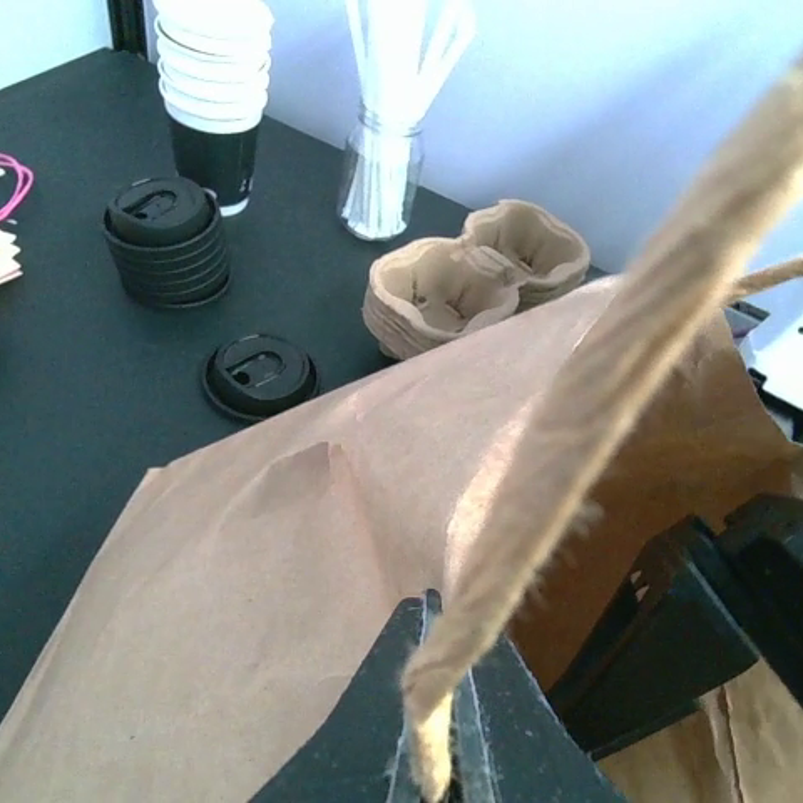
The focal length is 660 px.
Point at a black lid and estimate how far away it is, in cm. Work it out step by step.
Location: (258, 375)
Edge pixels: (209, 397), (307, 354)
Apparent span = √((307 − 209)² + (397 − 354)²) = 107 px
Physical span ≈ 8.1 cm
Depth = focal length × physical span ÷ apparent span = 660 × 8.1 ÷ 107 = 50.0 cm
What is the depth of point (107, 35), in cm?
78.7
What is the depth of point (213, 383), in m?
0.491
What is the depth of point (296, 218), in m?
0.651
